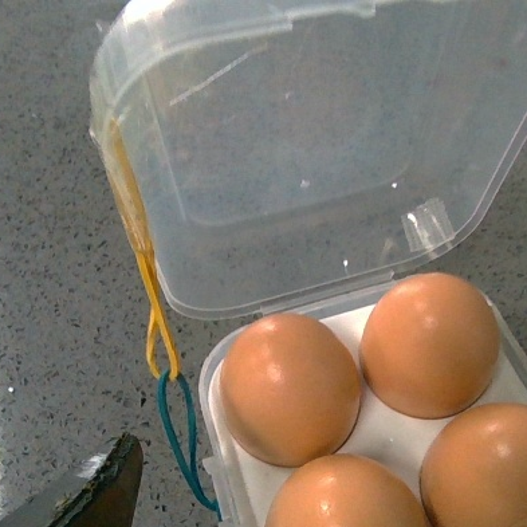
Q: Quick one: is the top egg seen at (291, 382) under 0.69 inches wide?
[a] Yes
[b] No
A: b
